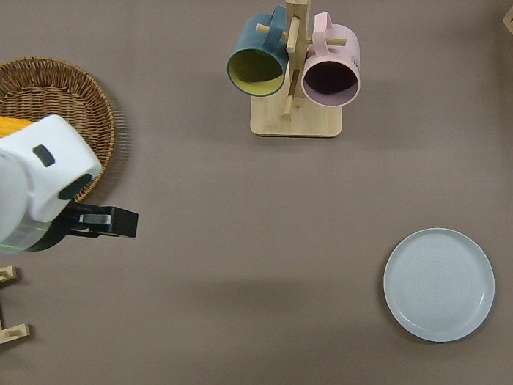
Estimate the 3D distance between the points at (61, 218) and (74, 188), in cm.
5.3
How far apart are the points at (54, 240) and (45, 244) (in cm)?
0.8
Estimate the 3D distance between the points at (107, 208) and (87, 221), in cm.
2.4
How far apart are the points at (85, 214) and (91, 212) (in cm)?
0.7
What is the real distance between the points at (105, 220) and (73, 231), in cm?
4.4
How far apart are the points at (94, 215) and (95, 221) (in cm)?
0.7
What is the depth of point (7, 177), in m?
0.38
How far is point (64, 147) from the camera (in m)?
0.43
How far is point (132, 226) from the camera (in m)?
0.56
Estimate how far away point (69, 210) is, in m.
0.48
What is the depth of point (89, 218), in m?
0.52
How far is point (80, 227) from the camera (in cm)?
51.2
